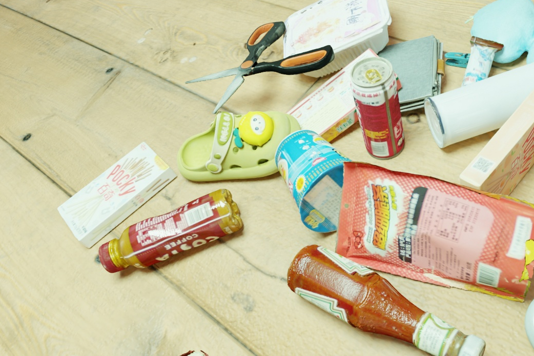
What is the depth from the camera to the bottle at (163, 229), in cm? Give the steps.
Edge pixels: (99, 261), (237, 206)
True size across the line of sight: about 18.8 cm
Size in pixels = sqrt((237 - 99)^2 + (261 - 206)^2) = 149 px
Focal length: about 470 px
Depth = focal length * true size / size in pixels = 470 * 18.8 / 149 = 59.3 cm
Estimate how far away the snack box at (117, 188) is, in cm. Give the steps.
Edge pixels: (70, 230), (160, 157)
True size across the line of sight: about 16.8 cm
Size in pixels = sqrt((160 - 70)^2 + (230 - 157)^2) = 116 px
Depth = focal length * true size / size in pixels = 470 * 16.8 / 116 = 68.1 cm
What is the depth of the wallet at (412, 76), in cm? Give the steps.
Edge pixels: (404, 41), (421, 107)
True size across the line of sight: about 9.9 cm
Size in pixels = sqrt((421 - 404)^2 + (107 - 41)^2) = 68 px
Depth = focal length * true size / size in pixels = 470 * 9.9 / 68 = 68.4 cm
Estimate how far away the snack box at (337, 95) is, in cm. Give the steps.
Edge pixels: (295, 118), (376, 54)
True size across the line of sight: about 14.5 cm
Size in pixels = sqrt((376 - 295)^2 + (118 - 54)^2) = 103 px
Depth = focal length * true size / size in pixels = 470 * 14.5 / 103 = 66.2 cm
